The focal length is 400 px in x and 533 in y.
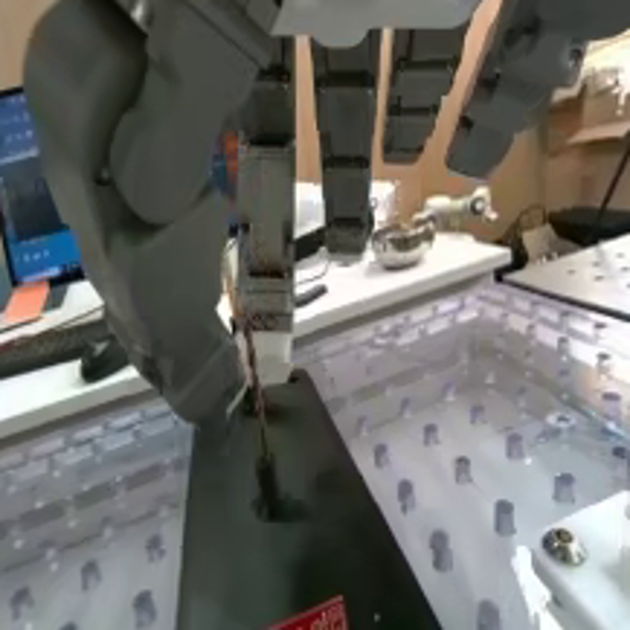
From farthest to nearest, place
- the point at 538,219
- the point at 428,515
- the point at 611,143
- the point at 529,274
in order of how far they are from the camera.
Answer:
the point at 538,219, the point at 611,143, the point at 529,274, the point at 428,515

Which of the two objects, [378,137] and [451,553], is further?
[378,137]

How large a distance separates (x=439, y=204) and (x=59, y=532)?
2541 mm

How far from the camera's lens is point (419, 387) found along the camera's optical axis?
220mm

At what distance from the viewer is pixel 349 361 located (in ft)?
0.880

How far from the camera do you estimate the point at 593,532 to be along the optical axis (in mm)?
111

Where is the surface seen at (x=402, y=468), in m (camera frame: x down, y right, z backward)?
(0.049, 0.037, -0.167)

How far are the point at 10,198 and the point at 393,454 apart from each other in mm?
990

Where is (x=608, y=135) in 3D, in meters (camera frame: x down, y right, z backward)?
(-0.806, 1.742, -2.329)

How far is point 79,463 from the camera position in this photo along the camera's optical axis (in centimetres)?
23.2

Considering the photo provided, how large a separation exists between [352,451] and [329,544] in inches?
2.28

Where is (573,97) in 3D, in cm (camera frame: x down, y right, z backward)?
(-109.9, 172.9, -262.5)

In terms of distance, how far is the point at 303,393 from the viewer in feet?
0.734

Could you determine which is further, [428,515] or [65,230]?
[65,230]

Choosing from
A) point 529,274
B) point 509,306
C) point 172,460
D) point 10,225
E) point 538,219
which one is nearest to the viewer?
point 172,460

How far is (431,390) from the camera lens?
0.703 ft

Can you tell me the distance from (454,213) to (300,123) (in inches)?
42.14

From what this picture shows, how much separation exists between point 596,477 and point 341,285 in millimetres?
570

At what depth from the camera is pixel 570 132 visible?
2.702 m

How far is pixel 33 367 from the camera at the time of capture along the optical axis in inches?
26.86

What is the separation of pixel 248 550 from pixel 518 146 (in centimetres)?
327.1

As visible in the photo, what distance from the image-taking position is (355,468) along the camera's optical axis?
0.517ft
